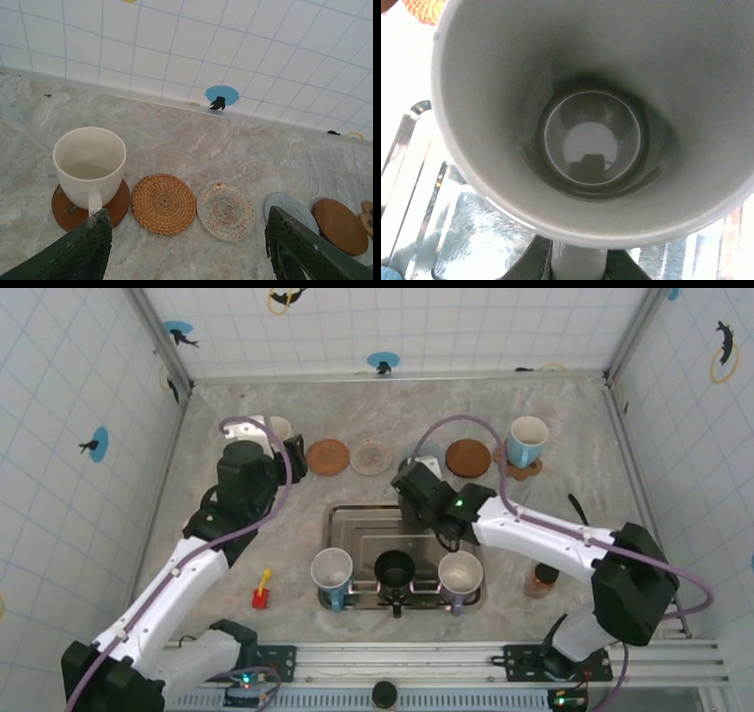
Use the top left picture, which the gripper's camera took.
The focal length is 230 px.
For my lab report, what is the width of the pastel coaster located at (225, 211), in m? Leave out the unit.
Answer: 0.105
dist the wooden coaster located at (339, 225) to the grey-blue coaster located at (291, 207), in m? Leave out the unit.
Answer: 0.096
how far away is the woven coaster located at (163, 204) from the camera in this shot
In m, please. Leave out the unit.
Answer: 0.371
